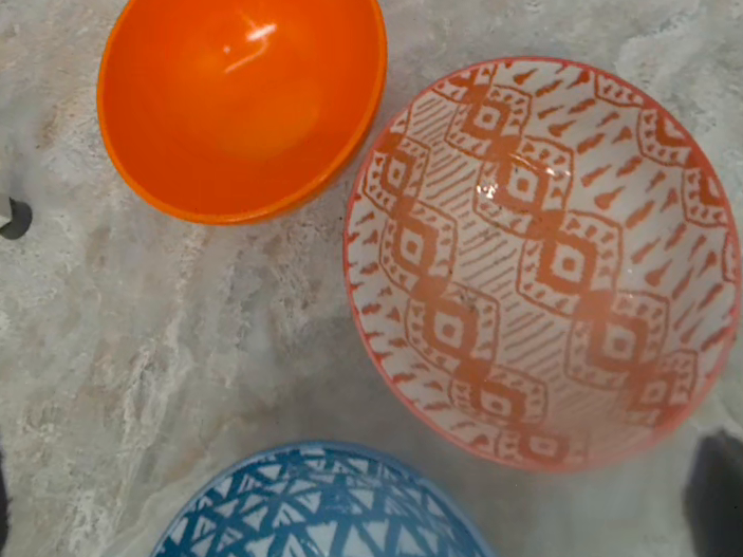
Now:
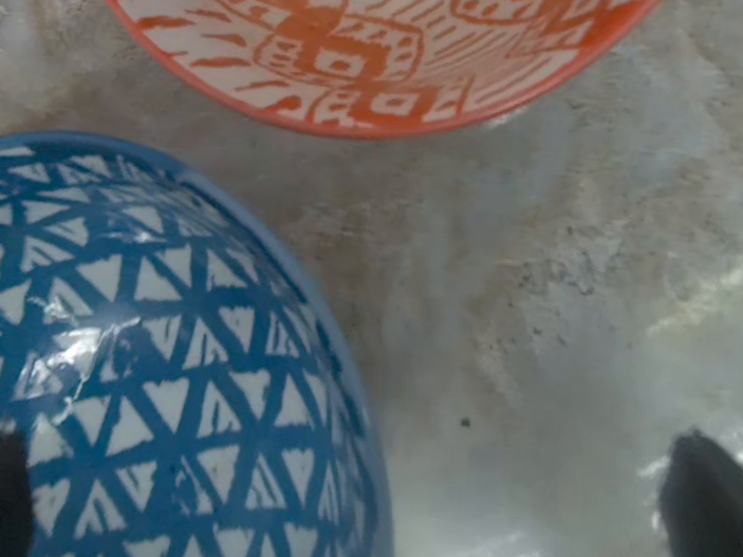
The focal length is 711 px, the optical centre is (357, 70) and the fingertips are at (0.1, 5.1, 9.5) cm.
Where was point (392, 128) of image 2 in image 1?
[545, 465]
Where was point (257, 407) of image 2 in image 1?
out of view
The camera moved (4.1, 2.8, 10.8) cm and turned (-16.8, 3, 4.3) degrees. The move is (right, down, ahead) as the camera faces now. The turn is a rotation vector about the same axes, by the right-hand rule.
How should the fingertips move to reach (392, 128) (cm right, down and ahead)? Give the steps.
In image 1: (545, 465)
Lens distortion: small
Corrected for the turn = (545, 465) rotated by (16.8, -3, -4.3) degrees = (507, 210)
Disparity in x = 507 - 392 = 115 px
Pixels from centre = 507 - 357 = 150 px
Depth = (focal length * move right - pixels from centre * move ahead) / disparity = (711 * 4.1 - 150 * 10.8) / 115 = (2915.1 - 1620) / 115 = 1295.1 / 115 = 11.3 cm
Right of the camera = (x - centre x) * depth / focal length = (392 - 357) * 11.3 / 711 = 0.6 cm
Down from the camera = (y - centre y) * depth / focal length = (128 - 70) * 11.3 / 711 = 0.9 cm
Offset = (right, down, depth) - fingertips = (0.6, 0.9, 11.3) - (0.1, 5.1, 9.5) = (0.5, -4.2, 1.8) cm
Between the fingers? no
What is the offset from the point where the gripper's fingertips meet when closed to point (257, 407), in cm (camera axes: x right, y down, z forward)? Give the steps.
In image 1: out of view, so can't triangulate
Depth: about 14.4 cm
Right of the camera: about -2.0 cm
Down from the camera: about 6.4 cm
Offset = (right, down, depth) - fingertips = (-2.0, 6.4, 14.4) - (0.1, 5.1, 9.5) = (-2.1, 1.3, 4.9) cm
Between the fingers? no
